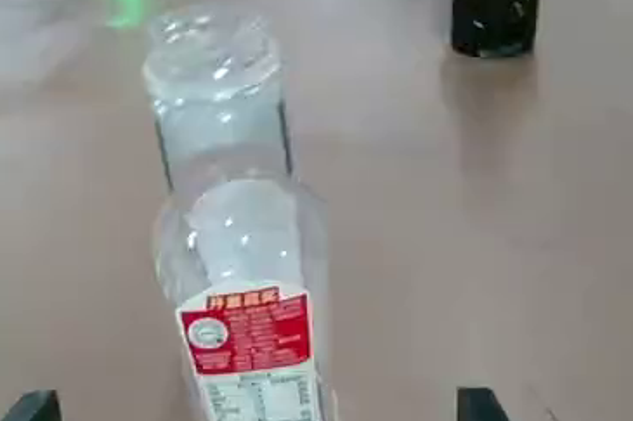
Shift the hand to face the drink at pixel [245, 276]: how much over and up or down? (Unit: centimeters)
About 1.0 centimeters to the left and 0.9 centimeters up.
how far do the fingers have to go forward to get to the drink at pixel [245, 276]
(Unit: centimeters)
Approximately 6.2 centimeters.
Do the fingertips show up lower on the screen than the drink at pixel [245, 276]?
Yes.
